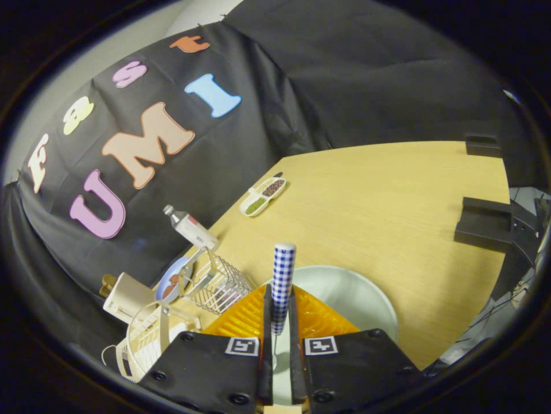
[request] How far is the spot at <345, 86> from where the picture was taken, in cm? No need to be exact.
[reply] 63 cm
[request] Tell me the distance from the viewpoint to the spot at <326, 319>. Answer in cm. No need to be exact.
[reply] 8 cm
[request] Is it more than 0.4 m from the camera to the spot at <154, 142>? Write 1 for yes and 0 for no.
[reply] 1
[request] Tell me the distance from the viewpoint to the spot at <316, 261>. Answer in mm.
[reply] 260 mm
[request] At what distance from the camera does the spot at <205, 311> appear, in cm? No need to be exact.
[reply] 31 cm
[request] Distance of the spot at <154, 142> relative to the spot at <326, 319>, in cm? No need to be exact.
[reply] 91 cm
